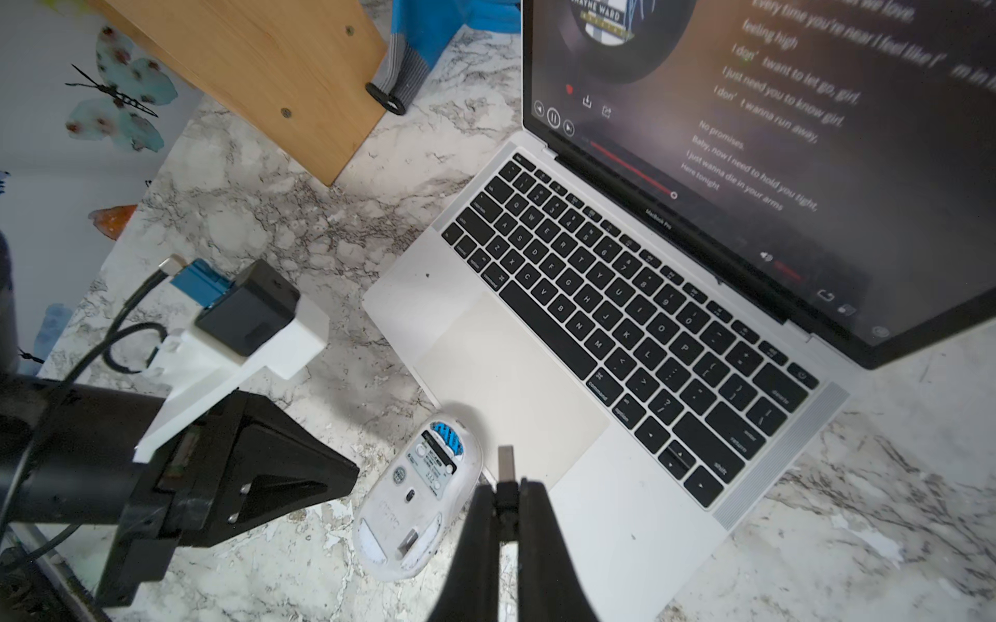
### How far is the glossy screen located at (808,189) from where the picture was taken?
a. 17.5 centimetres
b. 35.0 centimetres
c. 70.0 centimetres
a

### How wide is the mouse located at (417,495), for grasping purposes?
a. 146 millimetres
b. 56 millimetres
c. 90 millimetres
b

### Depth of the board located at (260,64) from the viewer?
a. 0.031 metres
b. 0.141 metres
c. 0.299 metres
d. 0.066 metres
c

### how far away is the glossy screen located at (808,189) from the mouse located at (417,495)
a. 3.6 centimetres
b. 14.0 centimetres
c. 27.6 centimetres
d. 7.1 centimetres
c

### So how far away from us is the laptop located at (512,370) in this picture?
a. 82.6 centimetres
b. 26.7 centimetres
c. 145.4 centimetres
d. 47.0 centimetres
b

